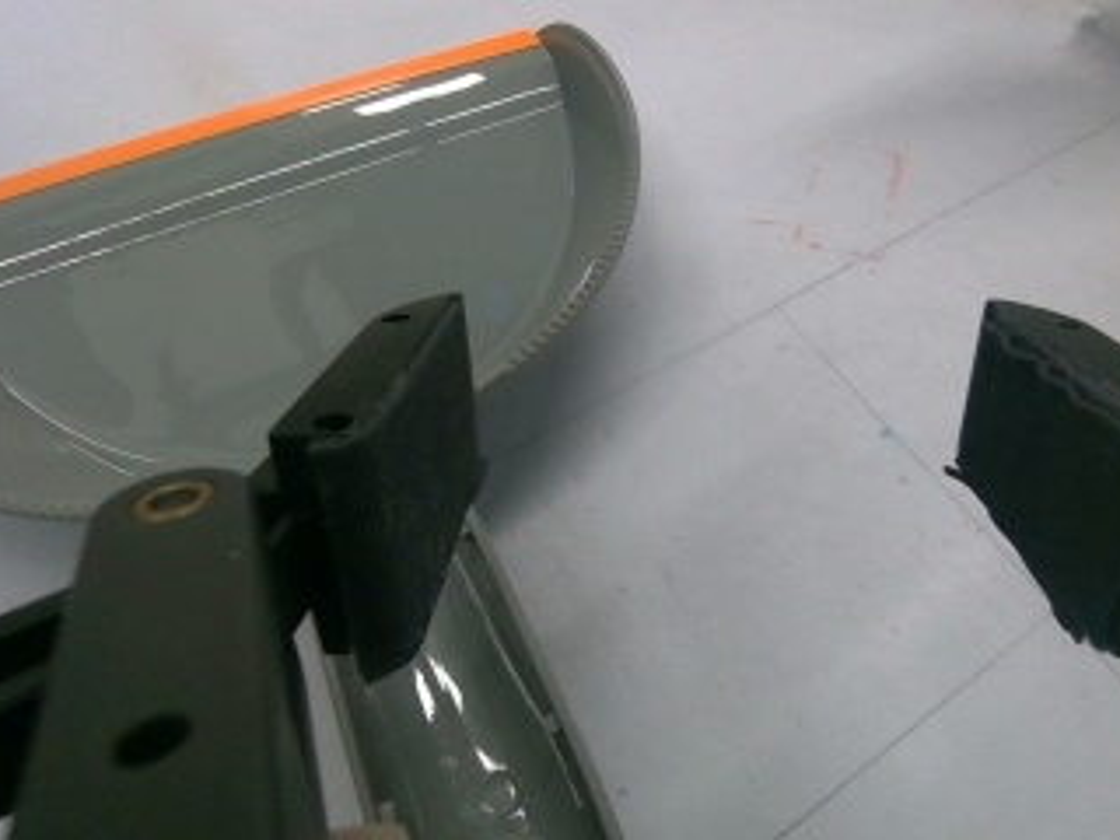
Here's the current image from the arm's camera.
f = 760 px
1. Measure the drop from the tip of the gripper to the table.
I'd estimate 60 mm.
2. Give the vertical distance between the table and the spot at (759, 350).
Its height is 0 mm.
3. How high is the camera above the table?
It's 150 mm up.
